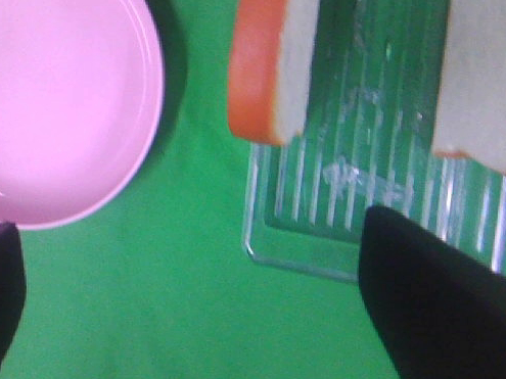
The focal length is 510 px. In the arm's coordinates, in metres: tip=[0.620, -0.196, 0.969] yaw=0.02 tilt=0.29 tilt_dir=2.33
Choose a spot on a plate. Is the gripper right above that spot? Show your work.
Plate: pixel (24, 70)
Going straight down, the gripper lands at: (242, 115)
Offset right in the image ≈ -0.160 m
Offset up in the image ≈ 0.026 m
Image right, in the arm's axes = (cos(yaw), sin(yaw)) = (cos(0.02), sin(0.02)) = (1.000, 0.020)
Image up, in the arm's axes = (-sin(yaw), cos(yaw)) = (-0.020, 1.000)
Move = offset right × image right + offset up × image up = -0.160 × (1.000, 0.020) + 0.026 × (-0.020, 1.000) = (-0.161, 0.023) m
New position = tip + move = (0.620, -0.196) + (-0.161, 0.023) = (0.459, -0.173) m
Distance to move = √((-0.161)² + 0.023²) = 0.163 m
Lined up (within 0.02 m)? 0.163 ≥ 0.02, so no
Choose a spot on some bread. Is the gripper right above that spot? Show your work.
Bread: pixel (271, 52)
Going straight down, the gripper lands at: (242, 115)
Offset right in the image ≈ 0.019 m
Offset up in the image ≈ 0.045 m
Image right, in the arm's axes = (cos(yaw), sin(yaw)) = (cos(0.02), sin(0.02)) = (1.000, 0.020)
Image up, in the arm's axes = (-sin(yaw), cos(yaw)) = (-0.020, 1.000)
Move = offset right × image right + offset up × image up = 0.019 × (1.000, 0.020) + 0.045 × (-0.020, 1.000) = (0.018, 0.045) m
New position = tip + move = (0.620, -0.196) + (0.018, 0.045) = (0.638, -0.151) m
Distance to move = √(0.018² + 0.045²) = 0.048 m
Lined up (within 0.02 m)? 0.048 ≥ 0.02, so no
